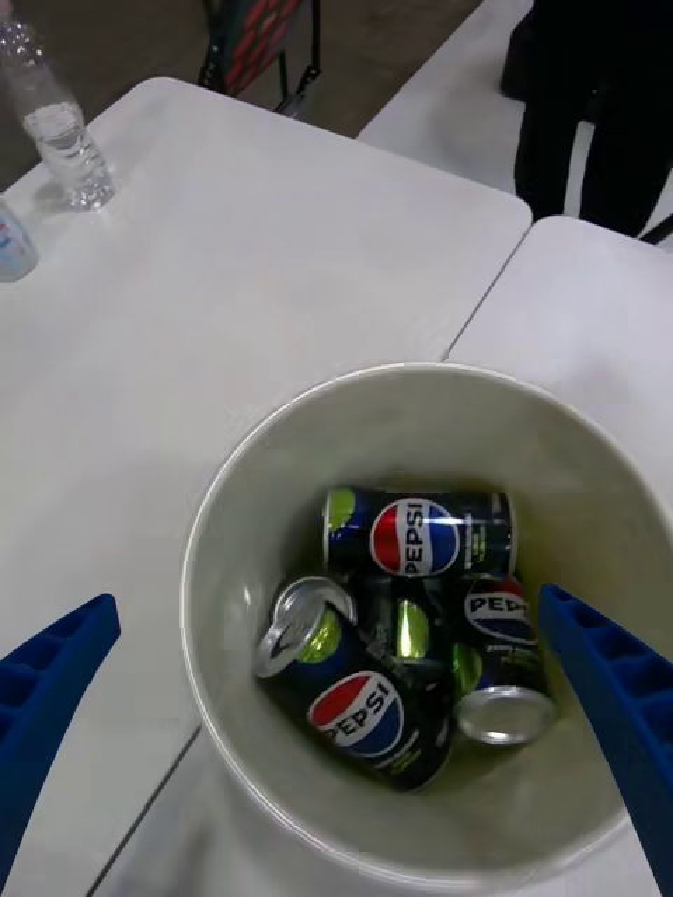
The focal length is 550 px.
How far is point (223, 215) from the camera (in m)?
0.65
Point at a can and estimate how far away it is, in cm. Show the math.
Position in the image: (354, 530)
Edges: (325, 529), (515, 537)
Span in the image = √((515 − 325)² + (537 − 529)²) = 190 px
Actual span ≈ 10.5 cm
Depth = focal length × actual span ÷ span in the image = 550 × 10.5 ÷ 190 = 30.4 cm
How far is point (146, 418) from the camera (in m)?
0.53
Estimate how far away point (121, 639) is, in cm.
43.6
